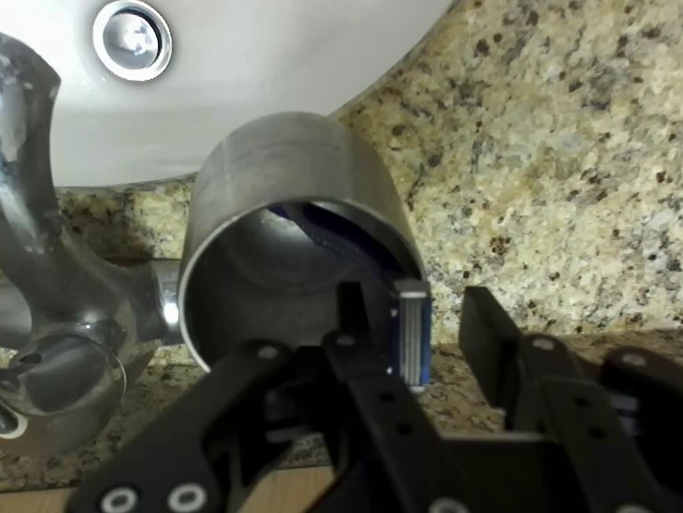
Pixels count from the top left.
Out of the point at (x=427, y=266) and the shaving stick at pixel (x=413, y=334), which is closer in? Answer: The shaving stick at pixel (x=413, y=334).
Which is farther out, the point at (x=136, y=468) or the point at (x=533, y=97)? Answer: The point at (x=533, y=97).
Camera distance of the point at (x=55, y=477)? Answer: 23.9 cm.
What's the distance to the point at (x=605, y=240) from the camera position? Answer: 30.0 cm.
